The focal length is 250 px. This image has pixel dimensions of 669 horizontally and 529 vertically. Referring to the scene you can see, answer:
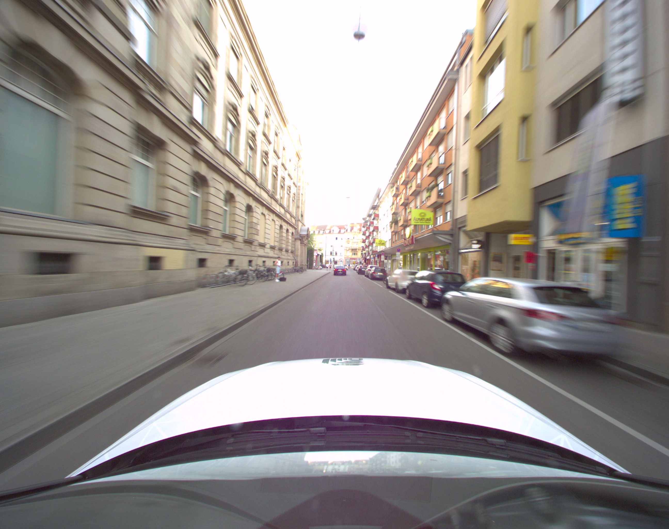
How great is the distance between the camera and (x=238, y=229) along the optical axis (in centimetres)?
1767

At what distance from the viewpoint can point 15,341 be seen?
3990 millimetres

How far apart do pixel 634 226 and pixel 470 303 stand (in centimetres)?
503

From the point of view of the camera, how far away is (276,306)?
8776 mm

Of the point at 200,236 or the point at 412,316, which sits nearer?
the point at 412,316

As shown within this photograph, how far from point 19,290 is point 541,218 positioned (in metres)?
15.5

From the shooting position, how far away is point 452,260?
17911 mm

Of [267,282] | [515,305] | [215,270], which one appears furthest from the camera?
[267,282]

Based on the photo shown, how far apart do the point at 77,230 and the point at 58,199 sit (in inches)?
42.1

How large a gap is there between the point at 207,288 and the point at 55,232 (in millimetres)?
6827

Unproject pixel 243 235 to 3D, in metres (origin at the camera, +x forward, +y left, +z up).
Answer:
(18.59, 7.08, 2.04)

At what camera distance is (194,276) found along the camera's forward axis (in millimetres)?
11064

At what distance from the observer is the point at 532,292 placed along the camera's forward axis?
170 inches

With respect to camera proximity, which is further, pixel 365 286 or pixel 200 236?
pixel 365 286

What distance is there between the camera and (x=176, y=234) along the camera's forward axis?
1025 centimetres

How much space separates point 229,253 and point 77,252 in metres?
9.85

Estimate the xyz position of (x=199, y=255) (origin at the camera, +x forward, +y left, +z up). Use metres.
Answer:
(12.53, 6.98, 0.39)

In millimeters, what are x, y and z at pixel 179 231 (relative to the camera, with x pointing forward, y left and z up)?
(10402, 6632, 1303)

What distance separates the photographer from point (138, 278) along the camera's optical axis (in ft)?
25.4

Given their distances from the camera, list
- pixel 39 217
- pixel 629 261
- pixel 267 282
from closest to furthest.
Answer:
pixel 39 217 < pixel 629 261 < pixel 267 282

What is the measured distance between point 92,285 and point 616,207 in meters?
13.7

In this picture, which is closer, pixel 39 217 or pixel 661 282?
pixel 39 217

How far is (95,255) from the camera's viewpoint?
6.37 m
